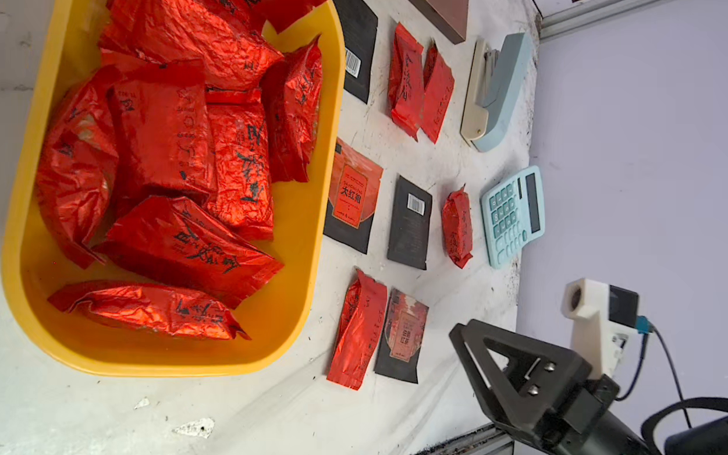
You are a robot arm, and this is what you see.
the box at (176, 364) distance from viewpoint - 19 centimetres.
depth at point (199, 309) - 20 centimetres.
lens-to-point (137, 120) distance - 20 centimetres.
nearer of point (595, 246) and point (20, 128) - Point (20, 128).
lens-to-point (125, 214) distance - 19 centimetres.
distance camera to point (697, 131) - 67 centimetres.
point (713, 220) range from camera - 63 centimetres.
